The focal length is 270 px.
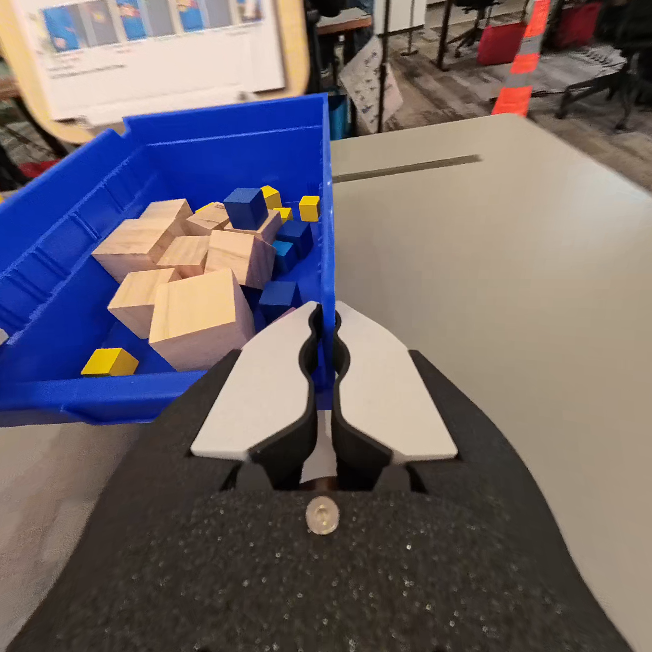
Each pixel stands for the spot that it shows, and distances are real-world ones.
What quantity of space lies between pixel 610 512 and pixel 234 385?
22.1cm

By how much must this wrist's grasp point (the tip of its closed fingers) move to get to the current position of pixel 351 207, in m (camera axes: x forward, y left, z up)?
(0.244, -0.038, 0.158)

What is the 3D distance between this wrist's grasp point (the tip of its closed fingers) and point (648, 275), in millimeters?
321

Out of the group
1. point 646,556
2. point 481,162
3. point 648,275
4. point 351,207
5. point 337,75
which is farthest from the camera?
point 337,75

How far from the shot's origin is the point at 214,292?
172mm

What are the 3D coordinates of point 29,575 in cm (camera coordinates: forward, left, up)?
(17.0, 18.5, -15.5)

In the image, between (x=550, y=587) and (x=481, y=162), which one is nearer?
(x=550, y=587)

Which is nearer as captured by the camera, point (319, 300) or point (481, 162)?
point (319, 300)

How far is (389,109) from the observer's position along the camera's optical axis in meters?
1.962

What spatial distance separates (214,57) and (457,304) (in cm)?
38.1

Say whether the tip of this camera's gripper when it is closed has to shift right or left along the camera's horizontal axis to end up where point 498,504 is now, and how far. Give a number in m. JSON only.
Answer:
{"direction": "right", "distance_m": 0.035}

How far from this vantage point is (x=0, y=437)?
0.759 feet

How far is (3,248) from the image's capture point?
0.171 meters

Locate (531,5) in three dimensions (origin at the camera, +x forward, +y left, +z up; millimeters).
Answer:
(3251, -2439, 3811)

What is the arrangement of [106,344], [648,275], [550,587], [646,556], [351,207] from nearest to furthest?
[550,587] → [646,556] → [106,344] → [648,275] → [351,207]

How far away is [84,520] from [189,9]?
48.7 centimetres

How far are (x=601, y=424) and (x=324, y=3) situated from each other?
212.9 centimetres

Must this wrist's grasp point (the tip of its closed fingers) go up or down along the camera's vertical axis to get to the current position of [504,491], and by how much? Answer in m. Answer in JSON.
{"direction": "down", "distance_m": 0.044}

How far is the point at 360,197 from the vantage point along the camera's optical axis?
401mm

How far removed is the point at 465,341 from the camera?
0.235 meters

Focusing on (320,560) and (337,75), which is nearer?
(320,560)

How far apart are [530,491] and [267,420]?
6.0 cm

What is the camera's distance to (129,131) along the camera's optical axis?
27.8cm

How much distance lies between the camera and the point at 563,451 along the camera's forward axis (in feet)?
0.579

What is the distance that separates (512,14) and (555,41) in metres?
1.593

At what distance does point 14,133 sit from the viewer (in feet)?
7.649

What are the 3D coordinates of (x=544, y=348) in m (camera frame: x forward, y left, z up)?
(0.222, -0.177, -0.018)
